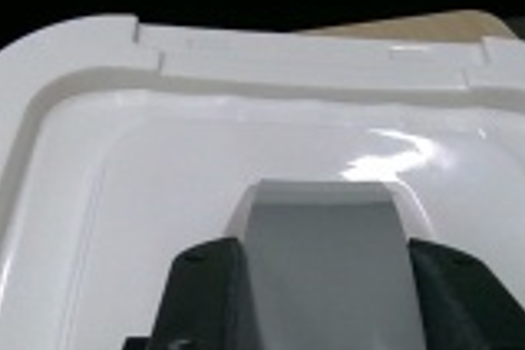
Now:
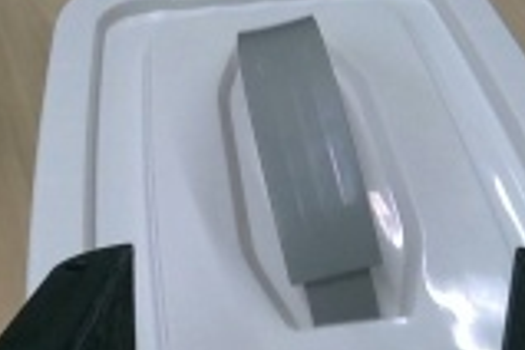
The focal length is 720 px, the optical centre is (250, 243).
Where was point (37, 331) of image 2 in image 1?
on the gripper
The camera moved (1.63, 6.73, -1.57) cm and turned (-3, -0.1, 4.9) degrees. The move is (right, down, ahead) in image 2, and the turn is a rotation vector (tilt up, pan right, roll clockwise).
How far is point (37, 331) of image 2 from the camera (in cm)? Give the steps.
In image 1: it moves with the camera, so can't triangulate
Depth by eye ≈ 7.6 cm
